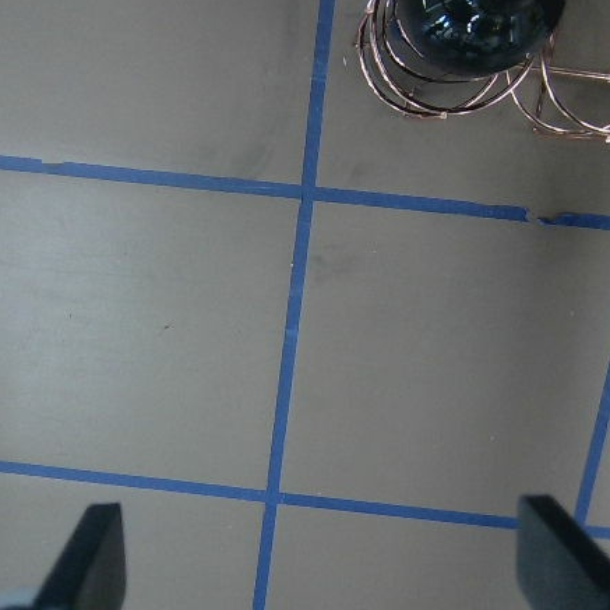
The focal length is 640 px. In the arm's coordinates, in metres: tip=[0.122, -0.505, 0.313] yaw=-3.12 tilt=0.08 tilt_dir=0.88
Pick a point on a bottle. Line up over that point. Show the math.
Bottle: pixel (480, 3)
Where the gripper would land: (309, 288)
Gap right in the image ≈ 0.067 m
Gap up in the image ≈ 0.149 m
Image right, in the arm's axes = (cos(yaw), sin(yaw)) = (cos(-3.12), sin(-3.12)) = (-1.000, -0.022)
Image up, in the arm's axes = (-sin(yaw), cos(yaw)) = (0.022, -1.000)
Move = gap right × image right + gap up × image up = 0.067 × (-1.000, -0.022) + 0.149 × (0.022, -1.000) = (-0.064, -0.150) m
Target = tip + move = (0.122, -0.505) + (-0.064, -0.150) = (0.058, -0.655) m
Distance to move = √((-0.064)² + (-0.150)²) = 0.163 m
Lined up before the move (within 0.02 m)? 0.163 ≥ 0.02, so no
